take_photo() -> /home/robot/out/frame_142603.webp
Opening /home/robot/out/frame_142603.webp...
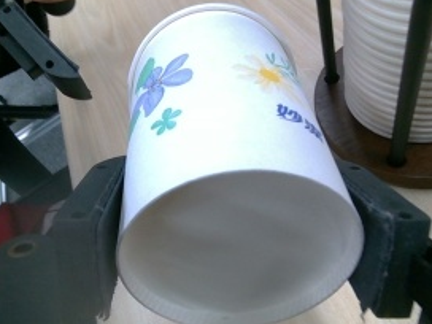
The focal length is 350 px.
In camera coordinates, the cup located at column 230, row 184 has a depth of 2 inches.
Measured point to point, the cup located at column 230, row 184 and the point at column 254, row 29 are 2 inches apart.
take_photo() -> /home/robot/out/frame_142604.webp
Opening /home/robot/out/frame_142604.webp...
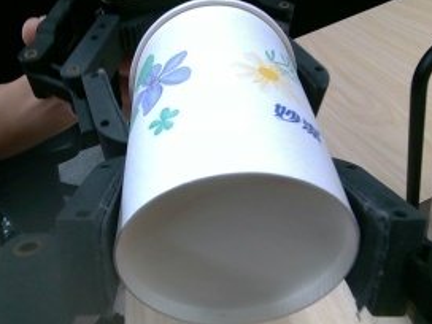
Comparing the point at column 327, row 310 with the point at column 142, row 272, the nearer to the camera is the point at column 142, row 272.
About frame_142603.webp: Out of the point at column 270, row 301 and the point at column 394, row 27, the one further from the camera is the point at column 394, row 27.
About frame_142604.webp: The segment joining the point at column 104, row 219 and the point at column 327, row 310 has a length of 7 inches.
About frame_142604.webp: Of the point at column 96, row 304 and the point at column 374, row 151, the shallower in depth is the point at column 96, row 304.
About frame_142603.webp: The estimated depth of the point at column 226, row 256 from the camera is 3 inches.
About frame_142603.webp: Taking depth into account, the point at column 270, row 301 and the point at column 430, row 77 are 5 inches apart.
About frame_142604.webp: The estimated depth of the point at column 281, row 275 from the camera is 3 inches.
